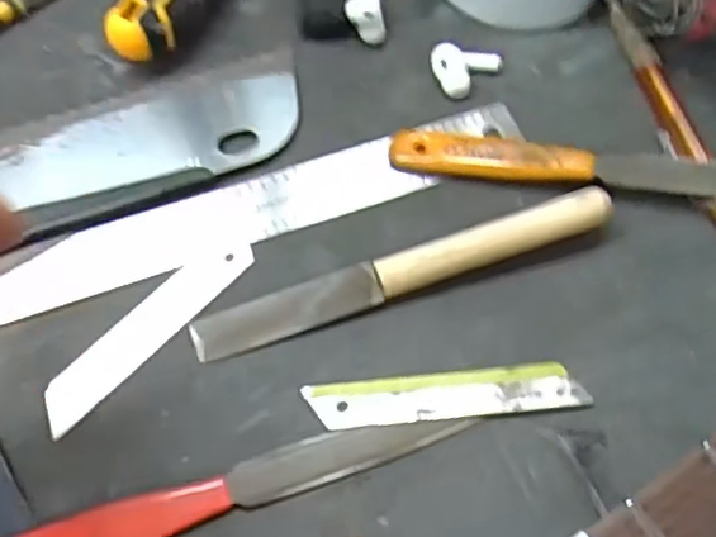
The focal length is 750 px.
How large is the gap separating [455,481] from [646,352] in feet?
0.298

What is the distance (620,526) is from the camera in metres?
0.237

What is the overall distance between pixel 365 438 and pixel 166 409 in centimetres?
7.4

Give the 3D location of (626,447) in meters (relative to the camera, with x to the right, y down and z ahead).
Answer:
(0.098, 0.065, 0.274)

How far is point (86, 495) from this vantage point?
0.866 feet

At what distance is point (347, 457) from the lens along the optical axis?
10.64 inches

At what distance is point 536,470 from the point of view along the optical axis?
27.3cm

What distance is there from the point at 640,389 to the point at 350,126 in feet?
0.536

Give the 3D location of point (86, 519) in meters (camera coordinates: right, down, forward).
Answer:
(-0.094, 0.087, 0.260)

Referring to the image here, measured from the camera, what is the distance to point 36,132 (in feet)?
1.063

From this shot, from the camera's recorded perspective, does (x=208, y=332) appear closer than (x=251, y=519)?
No

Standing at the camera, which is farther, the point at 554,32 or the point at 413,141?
the point at 554,32

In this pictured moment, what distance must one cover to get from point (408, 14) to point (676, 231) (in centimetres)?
16.1

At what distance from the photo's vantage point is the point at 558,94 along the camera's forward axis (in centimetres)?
35.0

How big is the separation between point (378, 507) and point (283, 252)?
0.108 meters

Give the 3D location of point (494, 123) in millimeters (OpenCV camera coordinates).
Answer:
(62, -66, 341)

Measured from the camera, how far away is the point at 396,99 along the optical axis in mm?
343

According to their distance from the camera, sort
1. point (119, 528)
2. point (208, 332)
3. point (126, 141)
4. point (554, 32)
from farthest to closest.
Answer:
point (554, 32) > point (126, 141) > point (208, 332) > point (119, 528)

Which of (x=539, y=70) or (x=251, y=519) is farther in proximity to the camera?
(x=539, y=70)

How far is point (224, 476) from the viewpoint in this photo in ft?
0.871

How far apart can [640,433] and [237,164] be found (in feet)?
0.632

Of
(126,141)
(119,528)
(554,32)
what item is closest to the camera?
(119,528)

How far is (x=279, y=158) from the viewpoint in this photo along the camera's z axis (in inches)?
12.79
